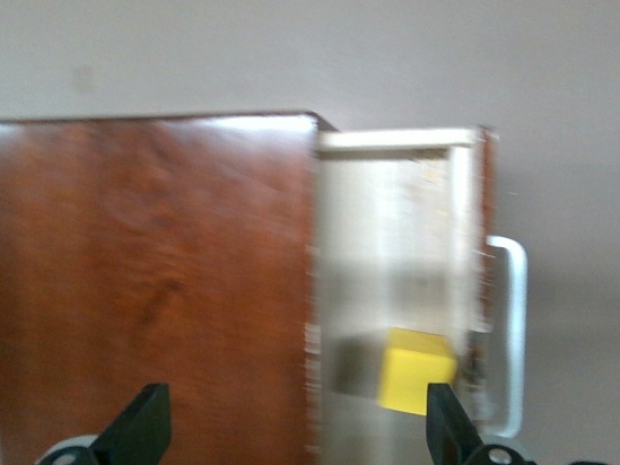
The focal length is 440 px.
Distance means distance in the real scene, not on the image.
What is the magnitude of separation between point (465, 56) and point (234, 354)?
36.9cm

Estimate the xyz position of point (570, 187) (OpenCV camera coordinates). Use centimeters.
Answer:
(27.0, -4.6, 44.0)

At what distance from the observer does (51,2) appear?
1.707ft

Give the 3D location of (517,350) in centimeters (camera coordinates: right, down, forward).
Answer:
(22.8, 13.0, 47.1)

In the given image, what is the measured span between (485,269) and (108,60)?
0.476m

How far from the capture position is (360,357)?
0.383m

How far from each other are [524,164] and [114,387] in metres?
0.429

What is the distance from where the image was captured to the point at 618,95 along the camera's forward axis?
1.381 ft

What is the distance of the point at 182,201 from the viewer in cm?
30.0

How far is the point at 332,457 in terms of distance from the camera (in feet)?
1.303

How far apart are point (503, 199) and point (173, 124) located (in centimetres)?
33.9

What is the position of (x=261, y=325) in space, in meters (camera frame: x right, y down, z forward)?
(-0.033, 0.064, 0.301)

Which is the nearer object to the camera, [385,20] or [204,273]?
[204,273]

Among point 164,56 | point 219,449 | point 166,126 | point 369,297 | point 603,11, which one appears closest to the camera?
point 166,126

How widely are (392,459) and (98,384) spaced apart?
253 mm

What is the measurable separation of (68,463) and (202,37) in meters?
0.479

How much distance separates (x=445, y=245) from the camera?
357 mm

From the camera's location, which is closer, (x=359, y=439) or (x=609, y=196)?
(x=359, y=439)

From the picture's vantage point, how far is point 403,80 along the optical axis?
1.506 ft

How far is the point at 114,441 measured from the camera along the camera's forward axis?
11.7 cm

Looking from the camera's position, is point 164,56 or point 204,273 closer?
point 204,273

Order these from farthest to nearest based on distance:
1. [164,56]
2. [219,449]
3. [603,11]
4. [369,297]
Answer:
[164,56] > [603,11] > [369,297] > [219,449]

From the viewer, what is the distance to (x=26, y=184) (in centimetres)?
32.0
